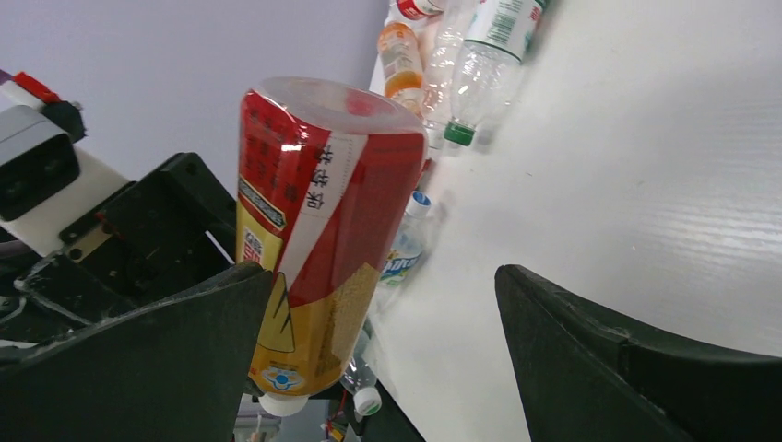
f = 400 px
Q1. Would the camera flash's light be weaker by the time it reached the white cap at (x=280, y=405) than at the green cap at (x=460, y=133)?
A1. no

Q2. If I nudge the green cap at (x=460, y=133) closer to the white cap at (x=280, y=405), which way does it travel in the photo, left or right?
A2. left

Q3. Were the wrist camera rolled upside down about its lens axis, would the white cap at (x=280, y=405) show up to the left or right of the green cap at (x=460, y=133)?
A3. right

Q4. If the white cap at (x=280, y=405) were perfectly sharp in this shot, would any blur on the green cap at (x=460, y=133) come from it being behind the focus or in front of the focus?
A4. behind the focus

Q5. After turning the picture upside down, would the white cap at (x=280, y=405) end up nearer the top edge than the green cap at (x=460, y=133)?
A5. yes

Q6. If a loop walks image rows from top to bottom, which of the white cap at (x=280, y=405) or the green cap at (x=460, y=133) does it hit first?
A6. the green cap

